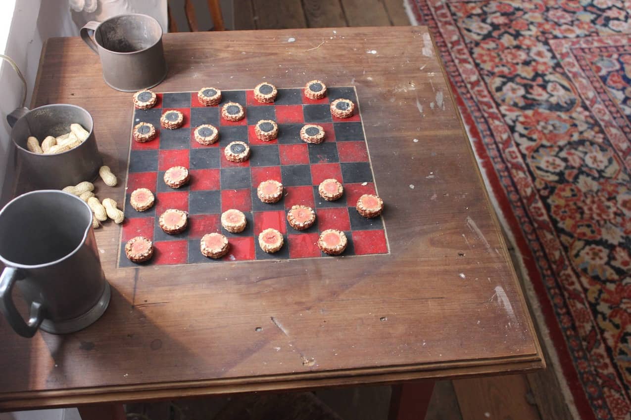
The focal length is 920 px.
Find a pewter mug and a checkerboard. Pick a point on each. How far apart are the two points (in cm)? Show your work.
Pewter mug: pixel (59, 162), depth ≈ 114.9 cm
Checkerboard: pixel (247, 176), depth ≈ 122.7 cm
Offset in the image plane ≈ 22.8 cm
Depth offset = 122.7 − 114.9 = 7.8 cm
Distance = √(offset in the image plane² + depth offset²) = √(22.8² + 7.8²) = 24.1 cm
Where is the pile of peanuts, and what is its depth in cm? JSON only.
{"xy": [94, 201], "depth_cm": 116.2}
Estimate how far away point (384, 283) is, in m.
1.125
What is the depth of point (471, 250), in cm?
116.2
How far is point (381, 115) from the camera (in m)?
1.320
